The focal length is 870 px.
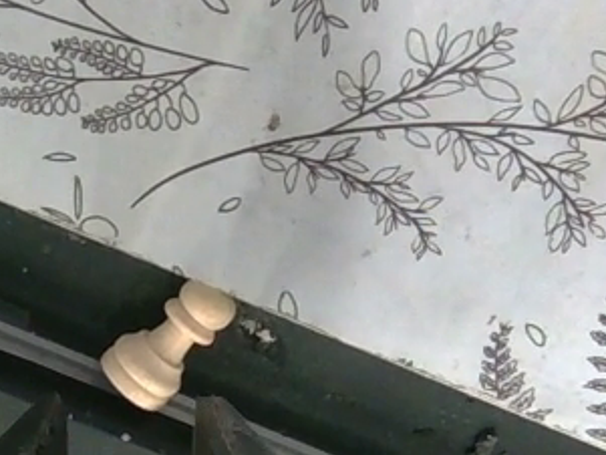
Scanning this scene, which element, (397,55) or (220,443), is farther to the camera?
(397,55)

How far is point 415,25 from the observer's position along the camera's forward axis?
0.463ft

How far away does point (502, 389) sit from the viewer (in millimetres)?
164

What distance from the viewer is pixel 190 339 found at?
16.2cm

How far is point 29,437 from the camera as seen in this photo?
4.48 inches

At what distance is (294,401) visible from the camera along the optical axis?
0.561ft

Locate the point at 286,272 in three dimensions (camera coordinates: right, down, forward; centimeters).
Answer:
(-0.3, 0.8, 15.5)

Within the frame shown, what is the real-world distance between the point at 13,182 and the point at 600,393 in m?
0.11

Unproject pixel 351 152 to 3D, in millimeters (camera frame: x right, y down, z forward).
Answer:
(7, -12, 148)

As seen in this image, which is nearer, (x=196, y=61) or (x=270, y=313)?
(x=196, y=61)

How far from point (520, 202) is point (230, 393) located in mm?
64

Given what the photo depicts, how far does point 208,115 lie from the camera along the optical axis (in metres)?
0.14

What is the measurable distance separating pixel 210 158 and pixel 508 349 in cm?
6.3

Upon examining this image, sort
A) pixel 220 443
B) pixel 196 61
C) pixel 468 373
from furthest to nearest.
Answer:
pixel 468 373, pixel 196 61, pixel 220 443

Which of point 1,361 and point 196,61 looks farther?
point 1,361

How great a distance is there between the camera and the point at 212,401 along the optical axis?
147 mm

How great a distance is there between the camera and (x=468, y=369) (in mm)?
162

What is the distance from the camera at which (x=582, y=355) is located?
0.16 meters

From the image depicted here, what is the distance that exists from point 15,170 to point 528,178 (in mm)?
85

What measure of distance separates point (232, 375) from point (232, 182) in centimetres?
4.1

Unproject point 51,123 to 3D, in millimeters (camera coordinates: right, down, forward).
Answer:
(-42, -18, 144)

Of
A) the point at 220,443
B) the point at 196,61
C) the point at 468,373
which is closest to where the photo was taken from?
the point at 220,443
